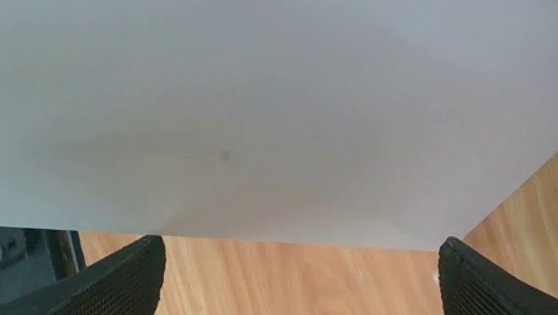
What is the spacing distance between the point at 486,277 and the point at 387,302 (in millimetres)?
172

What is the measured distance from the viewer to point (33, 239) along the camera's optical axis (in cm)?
42.3

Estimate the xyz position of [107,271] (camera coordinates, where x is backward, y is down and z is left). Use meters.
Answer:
(-0.115, 0.024, 0.035)

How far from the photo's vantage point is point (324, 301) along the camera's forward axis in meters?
0.29

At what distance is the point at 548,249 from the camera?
0.23 metres

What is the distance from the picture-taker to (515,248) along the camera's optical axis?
0.779ft

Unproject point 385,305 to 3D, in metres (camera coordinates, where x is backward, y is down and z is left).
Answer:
(-0.269, 0.075, -0.054)

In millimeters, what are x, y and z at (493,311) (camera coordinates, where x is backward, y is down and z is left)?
(-96, 28, -39)

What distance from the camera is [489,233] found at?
244 mm

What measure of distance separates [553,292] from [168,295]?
0.744 ft

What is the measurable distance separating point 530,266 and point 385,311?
74 mm

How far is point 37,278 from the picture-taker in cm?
41.7

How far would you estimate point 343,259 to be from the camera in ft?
0.93

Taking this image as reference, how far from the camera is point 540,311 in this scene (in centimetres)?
8.8

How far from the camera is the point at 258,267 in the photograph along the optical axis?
0.31m

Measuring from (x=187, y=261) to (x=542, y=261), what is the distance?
20.6 cm

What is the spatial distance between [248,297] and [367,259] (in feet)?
0.26
